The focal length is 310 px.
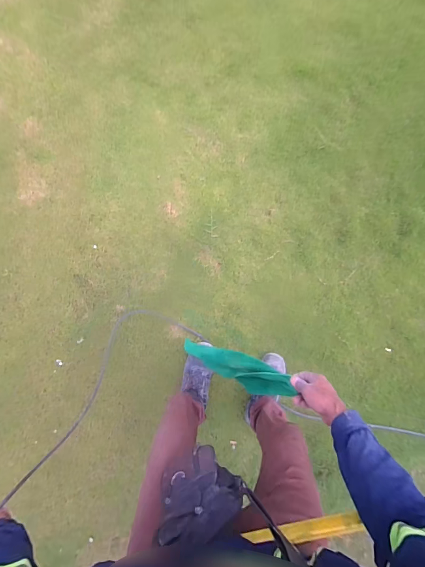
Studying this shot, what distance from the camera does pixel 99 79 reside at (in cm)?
122.9

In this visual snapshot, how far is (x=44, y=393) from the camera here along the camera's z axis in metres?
1.297

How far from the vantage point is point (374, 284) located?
118.7 cm

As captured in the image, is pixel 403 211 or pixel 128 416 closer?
pixel 403 211

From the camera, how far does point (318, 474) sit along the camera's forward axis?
1.238m

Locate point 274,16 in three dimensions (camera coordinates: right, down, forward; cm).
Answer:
(22.4, -96.1, 113.2)

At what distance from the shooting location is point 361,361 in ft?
3.984

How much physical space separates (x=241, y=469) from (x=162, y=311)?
71.9 cm

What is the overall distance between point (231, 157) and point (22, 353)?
3.794 feet

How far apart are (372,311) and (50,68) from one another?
1.572m

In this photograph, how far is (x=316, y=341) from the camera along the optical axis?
3.928 feet

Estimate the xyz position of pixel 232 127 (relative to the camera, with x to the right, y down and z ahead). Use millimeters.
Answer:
(78, -595, 1202)

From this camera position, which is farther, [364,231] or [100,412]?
[100,412]

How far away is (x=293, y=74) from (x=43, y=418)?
167.2 centimetres

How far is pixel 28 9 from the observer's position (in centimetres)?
123.5

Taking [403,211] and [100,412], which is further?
[100,412]

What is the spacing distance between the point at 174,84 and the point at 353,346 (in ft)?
3.976

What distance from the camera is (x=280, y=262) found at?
120.7cm

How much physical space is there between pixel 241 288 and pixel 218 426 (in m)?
0.571

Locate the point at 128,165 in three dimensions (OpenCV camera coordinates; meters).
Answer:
(-0.328, -0.463, 1.230)

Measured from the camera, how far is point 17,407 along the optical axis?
4.250ft
